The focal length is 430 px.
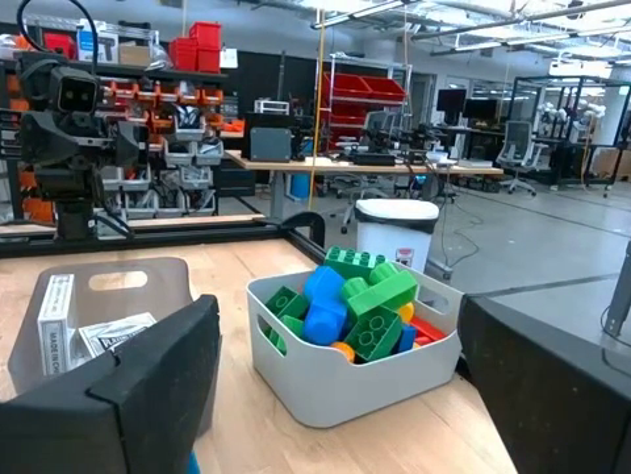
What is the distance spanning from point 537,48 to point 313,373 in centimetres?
648.5

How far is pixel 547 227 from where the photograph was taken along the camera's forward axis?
4.471m

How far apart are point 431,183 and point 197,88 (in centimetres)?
173.9

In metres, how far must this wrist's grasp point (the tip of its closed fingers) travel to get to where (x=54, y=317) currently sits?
0.285

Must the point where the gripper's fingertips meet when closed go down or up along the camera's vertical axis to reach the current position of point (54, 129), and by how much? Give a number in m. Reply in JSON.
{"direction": "up", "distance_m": 0.140}

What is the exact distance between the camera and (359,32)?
17.664 ft

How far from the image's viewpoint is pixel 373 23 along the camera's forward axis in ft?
17.579

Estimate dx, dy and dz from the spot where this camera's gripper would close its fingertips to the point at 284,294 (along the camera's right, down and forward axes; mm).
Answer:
(-37, 38, 311)

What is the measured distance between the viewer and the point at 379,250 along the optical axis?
2.217m

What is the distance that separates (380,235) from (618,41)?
5.332m

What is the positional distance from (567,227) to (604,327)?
239.5 centimetres

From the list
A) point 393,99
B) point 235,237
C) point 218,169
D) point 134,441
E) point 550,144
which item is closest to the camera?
point 134,441

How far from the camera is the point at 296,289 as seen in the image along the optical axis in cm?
44.3

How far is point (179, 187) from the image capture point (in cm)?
226.7

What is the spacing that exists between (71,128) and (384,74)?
5.420 metres

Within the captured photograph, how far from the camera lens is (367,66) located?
5.376 meters

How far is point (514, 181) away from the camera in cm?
589.0

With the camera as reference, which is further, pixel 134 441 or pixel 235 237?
pixel 235 237

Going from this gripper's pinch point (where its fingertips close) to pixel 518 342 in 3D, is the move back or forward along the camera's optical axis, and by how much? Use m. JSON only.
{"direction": "back", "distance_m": 0.028}

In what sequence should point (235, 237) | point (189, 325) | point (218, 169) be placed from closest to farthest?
point (189, 325) → point (235, 237) → point (218, 169)

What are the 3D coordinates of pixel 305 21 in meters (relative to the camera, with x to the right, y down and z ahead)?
(-0.127, -2.609, 5.151)

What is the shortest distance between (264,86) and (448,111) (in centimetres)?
223.5

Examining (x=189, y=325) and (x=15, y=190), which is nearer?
(x=189, y=325)

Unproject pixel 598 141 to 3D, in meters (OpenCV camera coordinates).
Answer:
(3.710, -1.251, 5.707)

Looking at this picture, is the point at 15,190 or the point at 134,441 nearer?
the point at 134,441

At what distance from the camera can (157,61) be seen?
6.840 ft

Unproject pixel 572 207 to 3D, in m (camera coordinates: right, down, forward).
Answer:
(3.059, -0.352, 5.181)
